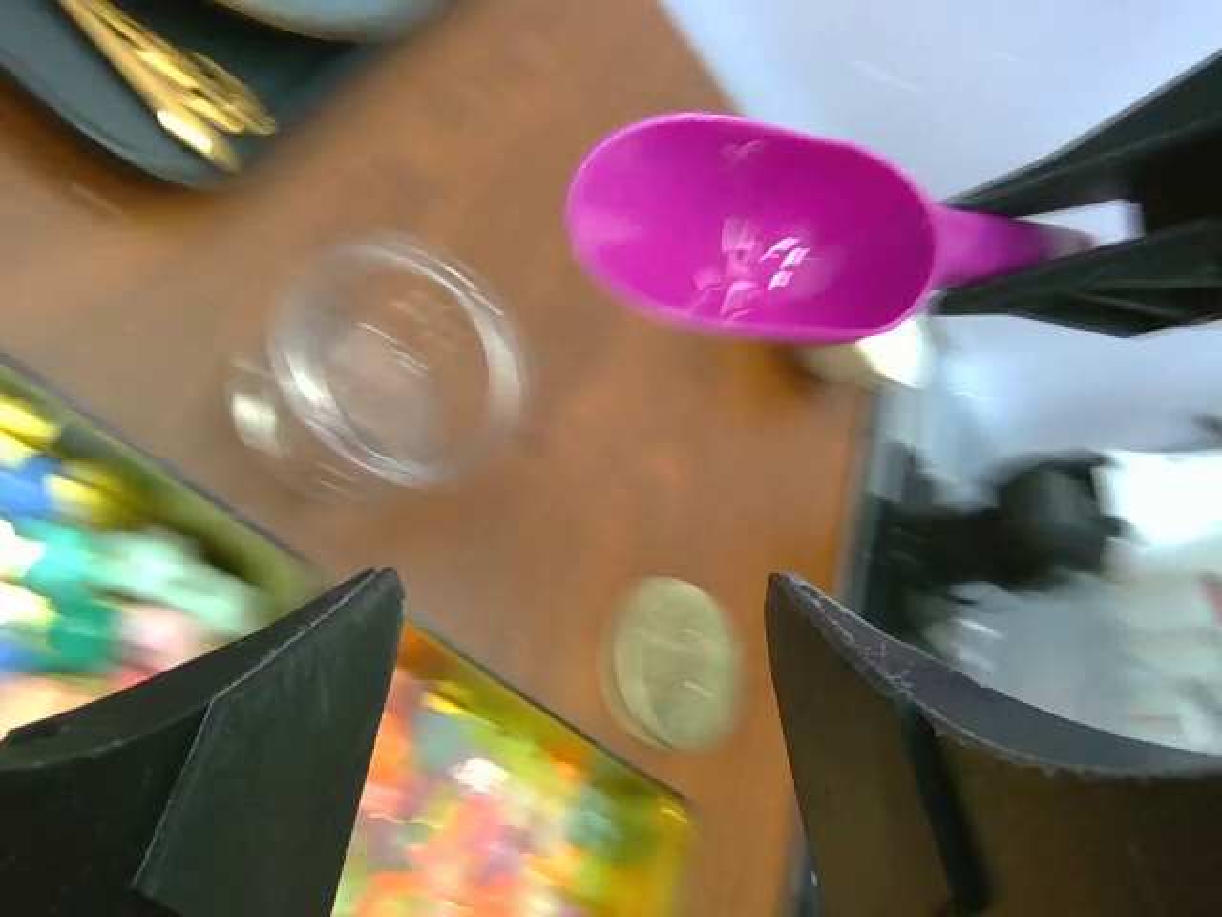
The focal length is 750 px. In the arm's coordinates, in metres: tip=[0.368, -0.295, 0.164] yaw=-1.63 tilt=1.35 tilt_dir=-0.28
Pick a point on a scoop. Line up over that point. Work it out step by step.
Scoop: at (728, 224)
Where the gripper would land: (282, 670)
Error right in the picture ≈ 0.029 m
Error up in the picture ≈ 0.098 m
Picture right, in the arm's axes = (cos(yaw), sin(yaw)) = (cos(-1.63), sin(-1.63)) = (-0.059, -0.998)
Picture up, in the arm's axes = (-sin(yaw), cos(yaw)) = (0.998, -0.059)
Move = error right · picture right + error up · picture up = 0.029 · (-0.059, -0.998) + 0.098 · (0.998, -0.059) = (0.096, -0.035) m
Target = tip + move = (0.368, -0.295) + (0.096, -0.035) = (0.464, -0.330) m
Distance to move = √(0.096² + (-0.035)²) = 0.102 m
Lined up before the move (within 0.02 m)? 0.102 ≥ 0.02, so no
